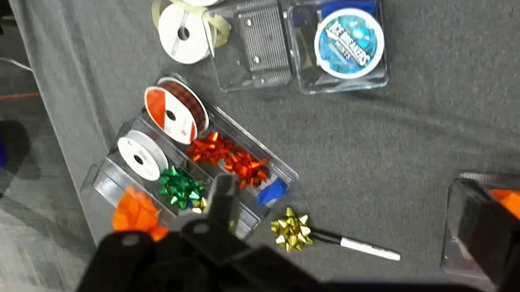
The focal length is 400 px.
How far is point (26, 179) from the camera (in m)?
2.15
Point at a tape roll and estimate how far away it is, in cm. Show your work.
Position in the image: (142, 155)
Edge pixels: (124, 136), (160, 172)
Size in pixels = sqrt((160 - 124)**2 + (172 - 136)**2) = 51 px
Actual size ~ 7.4 cm
Distance from the camera = focal length * actual size / size in pixels = 400 * 7.4 / 51 = 58.0 cm
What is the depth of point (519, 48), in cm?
42.5
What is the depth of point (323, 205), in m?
0.60
